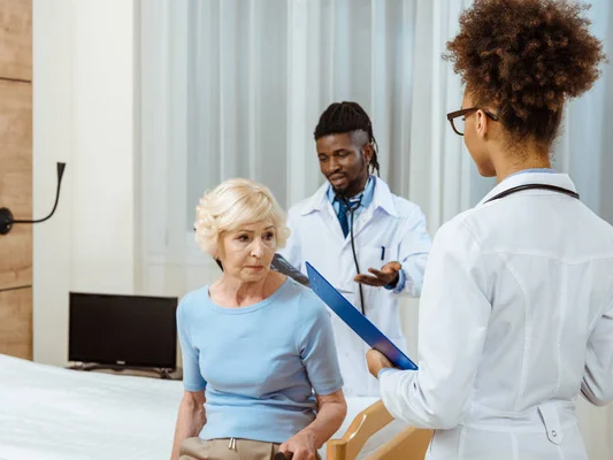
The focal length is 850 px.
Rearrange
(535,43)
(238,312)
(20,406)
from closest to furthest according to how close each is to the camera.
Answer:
1. (535,43)
2. (238,312)
3. (20,406)

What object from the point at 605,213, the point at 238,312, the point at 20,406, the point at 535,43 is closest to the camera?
the point at 535,43

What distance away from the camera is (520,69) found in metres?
1.21

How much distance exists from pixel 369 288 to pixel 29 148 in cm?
166

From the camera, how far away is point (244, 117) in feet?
11.3

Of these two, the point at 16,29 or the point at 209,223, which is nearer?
the point at 209,223

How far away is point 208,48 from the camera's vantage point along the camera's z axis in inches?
135

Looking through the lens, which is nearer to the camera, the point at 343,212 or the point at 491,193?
the point at 491,193

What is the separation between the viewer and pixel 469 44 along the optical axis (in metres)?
1.27

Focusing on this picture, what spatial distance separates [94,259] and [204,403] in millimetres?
1871

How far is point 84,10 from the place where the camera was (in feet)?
11.7

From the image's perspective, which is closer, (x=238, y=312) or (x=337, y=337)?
(x=238, y=312)

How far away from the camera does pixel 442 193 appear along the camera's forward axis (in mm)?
3155

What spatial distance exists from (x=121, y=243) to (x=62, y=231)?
268 millimetres

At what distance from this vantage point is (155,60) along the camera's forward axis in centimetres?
347

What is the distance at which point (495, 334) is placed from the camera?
3.98 feet

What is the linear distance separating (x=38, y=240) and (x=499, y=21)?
2758 mm

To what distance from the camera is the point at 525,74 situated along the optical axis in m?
1.21

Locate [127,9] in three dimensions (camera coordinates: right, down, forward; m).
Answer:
(-0.74, -0.91, 3.50)

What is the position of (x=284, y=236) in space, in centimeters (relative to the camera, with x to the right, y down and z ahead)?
(-5, 1, 188)

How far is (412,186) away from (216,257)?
1.42 meters

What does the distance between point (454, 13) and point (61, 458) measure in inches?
79.7

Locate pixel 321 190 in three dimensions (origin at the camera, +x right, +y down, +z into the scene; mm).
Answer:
(48, -128, 2726)
